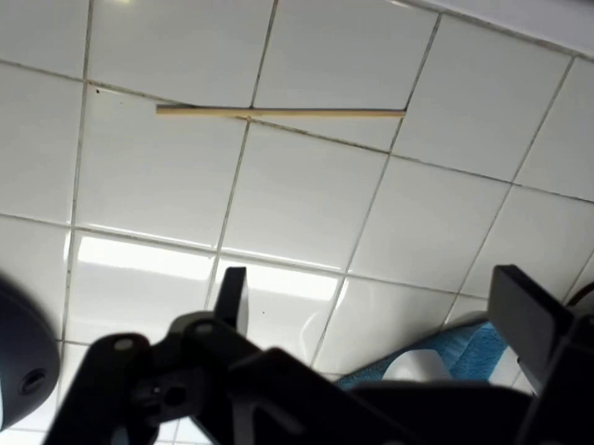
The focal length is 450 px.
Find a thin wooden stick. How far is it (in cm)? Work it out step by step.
Pixel: (283, 112)
Edges: (156, 110), (404, 115)
Size in pixels = √((404 − 156)² + (115 − 110)²) = 248 px
Physical size ≈ 17.8 cm
Depth = focal length × physical size ÷ size in pixels = 450 × 17.8 ÷ 248 = 32.3 cm
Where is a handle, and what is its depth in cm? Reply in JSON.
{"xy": [418, 365], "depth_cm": 36.5}
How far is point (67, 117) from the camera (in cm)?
31.2
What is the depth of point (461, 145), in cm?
35.0
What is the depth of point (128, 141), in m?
0.323
